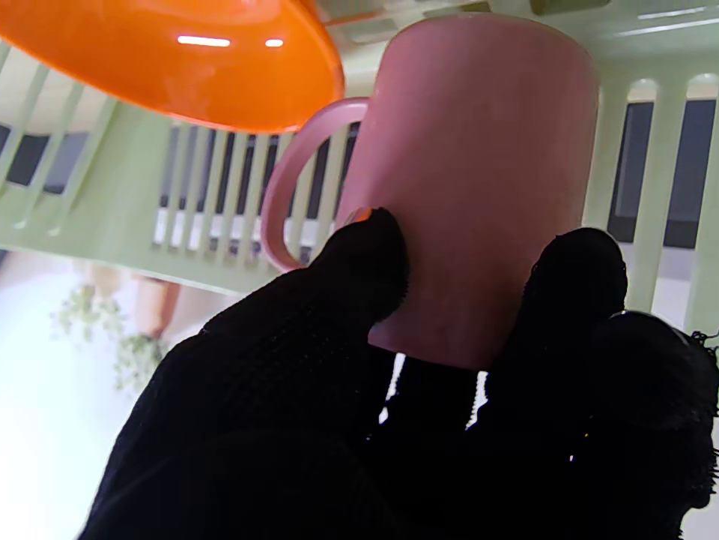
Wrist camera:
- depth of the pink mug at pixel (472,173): 11 cm
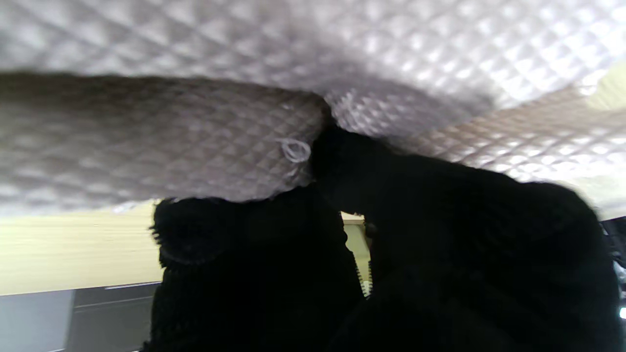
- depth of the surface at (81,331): 43 cm
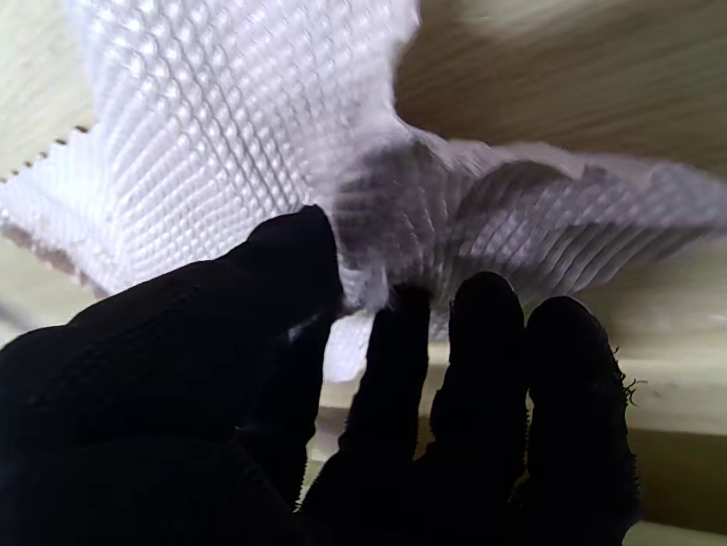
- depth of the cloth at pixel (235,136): 10 cm
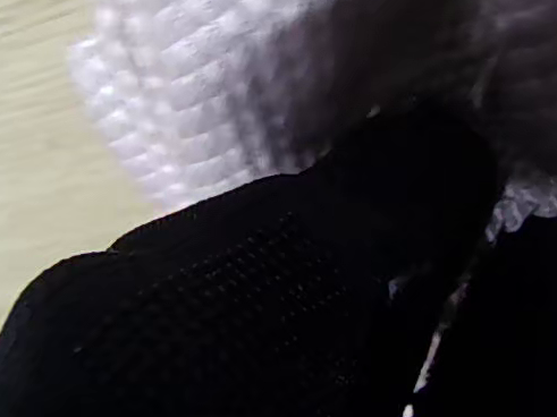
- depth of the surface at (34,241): 17 cm
